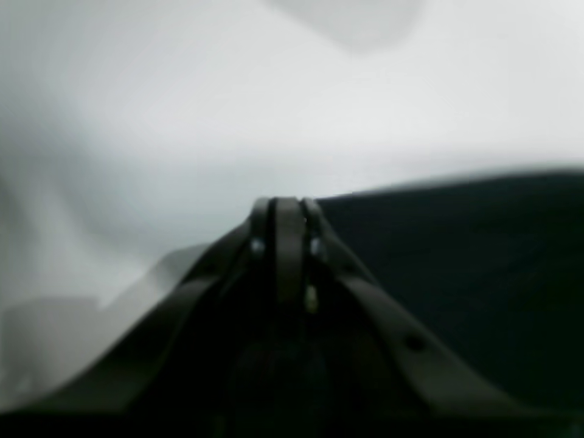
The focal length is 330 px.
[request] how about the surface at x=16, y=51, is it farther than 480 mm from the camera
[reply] No
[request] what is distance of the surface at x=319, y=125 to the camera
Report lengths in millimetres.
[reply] Approximately 234 mm
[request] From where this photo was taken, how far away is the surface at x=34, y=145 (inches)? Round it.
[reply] Approximately 8 in
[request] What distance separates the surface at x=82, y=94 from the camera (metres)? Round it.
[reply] Approximately 0.21 m
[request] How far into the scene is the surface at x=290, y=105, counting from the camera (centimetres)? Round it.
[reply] Approximately 23 cm
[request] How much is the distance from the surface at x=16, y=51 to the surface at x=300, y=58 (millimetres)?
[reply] Approximately 187 mm
